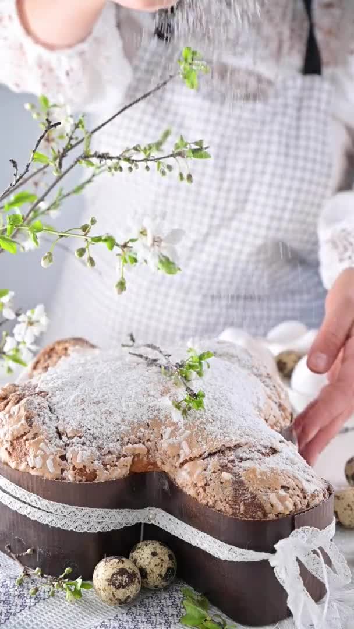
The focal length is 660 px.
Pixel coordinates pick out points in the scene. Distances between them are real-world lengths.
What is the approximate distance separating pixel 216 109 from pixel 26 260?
62 centimetres

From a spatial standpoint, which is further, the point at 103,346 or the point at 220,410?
the point at 103,346

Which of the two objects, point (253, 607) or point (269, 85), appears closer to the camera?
point (253, 607)

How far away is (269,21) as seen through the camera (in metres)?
1.20

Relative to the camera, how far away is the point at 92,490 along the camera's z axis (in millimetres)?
567

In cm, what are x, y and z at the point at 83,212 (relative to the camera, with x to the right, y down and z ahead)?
(-22, -24, 153)

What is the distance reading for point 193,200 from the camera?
4.32ft

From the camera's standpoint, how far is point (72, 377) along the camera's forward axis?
0.65 metres

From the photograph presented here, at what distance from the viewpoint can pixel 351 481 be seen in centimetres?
74

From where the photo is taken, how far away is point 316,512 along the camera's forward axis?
0.54 meters

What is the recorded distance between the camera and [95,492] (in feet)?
1.86

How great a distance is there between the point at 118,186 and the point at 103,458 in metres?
0.90

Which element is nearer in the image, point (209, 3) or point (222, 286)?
point (209, 3)

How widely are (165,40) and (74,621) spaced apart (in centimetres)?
59

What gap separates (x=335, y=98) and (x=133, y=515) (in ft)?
3.20

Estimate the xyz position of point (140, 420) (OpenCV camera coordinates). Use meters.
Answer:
(-0.03, 0.10, 0.60)

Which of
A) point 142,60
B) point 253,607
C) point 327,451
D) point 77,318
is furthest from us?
point 77,318

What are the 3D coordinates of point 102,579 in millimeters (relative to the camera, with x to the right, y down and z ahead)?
(-62, 221, 547)

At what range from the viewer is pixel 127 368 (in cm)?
67

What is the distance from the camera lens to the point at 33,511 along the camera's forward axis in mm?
580

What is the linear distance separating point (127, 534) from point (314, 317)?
2.87 feet

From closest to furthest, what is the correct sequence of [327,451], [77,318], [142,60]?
[327,451] < [142,60] < [77,318]

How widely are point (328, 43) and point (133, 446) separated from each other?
3.20 ft
